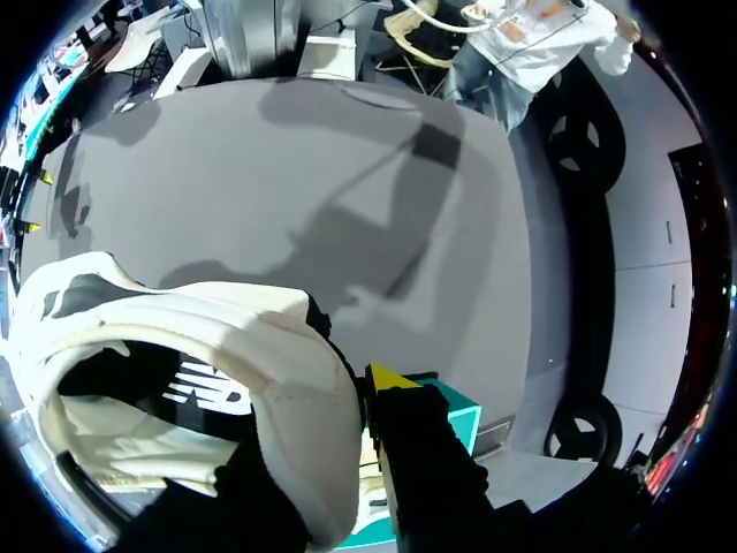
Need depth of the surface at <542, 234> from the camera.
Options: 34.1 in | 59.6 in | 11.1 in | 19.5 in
59.6 in
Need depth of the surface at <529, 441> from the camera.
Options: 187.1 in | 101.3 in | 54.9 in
54.9 in
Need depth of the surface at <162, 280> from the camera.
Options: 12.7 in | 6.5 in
12.7 in
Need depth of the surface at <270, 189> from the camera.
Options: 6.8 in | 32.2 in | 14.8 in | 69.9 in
14.8 in
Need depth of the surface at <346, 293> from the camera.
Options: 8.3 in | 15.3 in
15.3 in
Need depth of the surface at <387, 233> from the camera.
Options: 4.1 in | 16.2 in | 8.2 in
16.2 in
